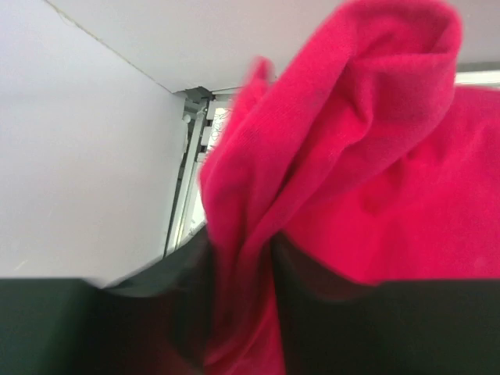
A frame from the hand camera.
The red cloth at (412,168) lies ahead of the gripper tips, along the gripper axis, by 3.8 cm.
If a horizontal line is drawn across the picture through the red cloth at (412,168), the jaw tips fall below it.
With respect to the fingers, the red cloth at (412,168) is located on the right.
